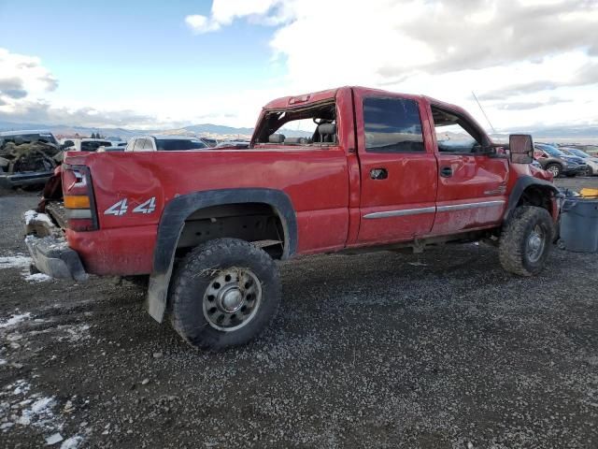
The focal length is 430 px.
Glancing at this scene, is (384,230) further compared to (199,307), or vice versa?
(384,230)

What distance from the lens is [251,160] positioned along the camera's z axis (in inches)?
118

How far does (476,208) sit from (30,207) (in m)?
9.88

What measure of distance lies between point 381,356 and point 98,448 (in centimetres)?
181

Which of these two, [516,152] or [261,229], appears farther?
[516,152]

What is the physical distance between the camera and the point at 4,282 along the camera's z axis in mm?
4422

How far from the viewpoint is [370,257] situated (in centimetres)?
567

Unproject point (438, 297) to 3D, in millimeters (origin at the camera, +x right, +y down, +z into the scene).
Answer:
(1361, 715, 4160)

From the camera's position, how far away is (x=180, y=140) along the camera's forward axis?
12.5 meters

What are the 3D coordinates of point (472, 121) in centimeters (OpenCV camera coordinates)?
(184, -110, 453)

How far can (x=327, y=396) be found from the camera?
99.3 inches

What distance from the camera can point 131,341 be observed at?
316 centimetres

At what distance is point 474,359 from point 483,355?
4.0 inches

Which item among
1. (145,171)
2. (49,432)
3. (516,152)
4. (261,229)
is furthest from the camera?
(516,152)

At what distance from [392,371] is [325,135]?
2119 mm

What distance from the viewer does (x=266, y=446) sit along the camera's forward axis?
2109 millimetres

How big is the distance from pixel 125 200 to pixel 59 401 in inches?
47.3

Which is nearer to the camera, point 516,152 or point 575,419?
point 575,419

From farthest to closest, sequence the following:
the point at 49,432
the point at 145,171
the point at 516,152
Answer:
1. the point at 516,152
2. the point at 145,171
3. the point at 49,432

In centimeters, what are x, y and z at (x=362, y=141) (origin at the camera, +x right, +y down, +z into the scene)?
(52, -68, 353)

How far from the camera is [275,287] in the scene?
10.3 ft

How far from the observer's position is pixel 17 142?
46.2 ft

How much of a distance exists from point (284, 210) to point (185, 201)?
74 centimetres
